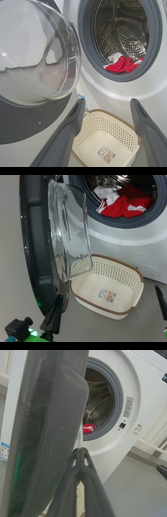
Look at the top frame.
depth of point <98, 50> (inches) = 21
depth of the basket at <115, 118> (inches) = 19
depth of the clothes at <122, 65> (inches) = 18
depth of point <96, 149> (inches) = 20
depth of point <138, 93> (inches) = 15
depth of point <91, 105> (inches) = 27
